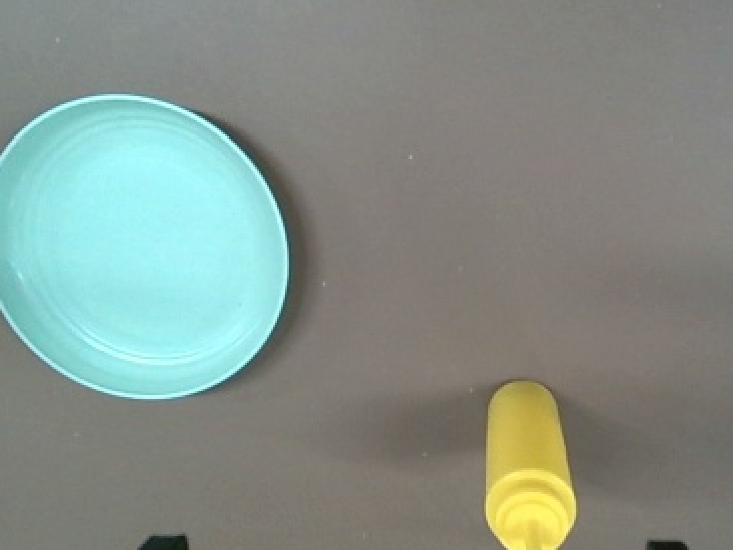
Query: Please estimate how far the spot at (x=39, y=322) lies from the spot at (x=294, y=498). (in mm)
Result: It comes to 211 mm.
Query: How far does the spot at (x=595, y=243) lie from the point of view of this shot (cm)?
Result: Looks like 49.2 cm.
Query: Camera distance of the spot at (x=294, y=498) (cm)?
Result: Looks like 57.2 cm.
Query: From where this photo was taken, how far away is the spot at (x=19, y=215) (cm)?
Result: Roughly 53.5 cm from the viewpoint.
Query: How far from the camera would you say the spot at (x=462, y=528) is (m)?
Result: 0.558 m, roughly.
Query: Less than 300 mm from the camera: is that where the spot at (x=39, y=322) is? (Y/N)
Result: N
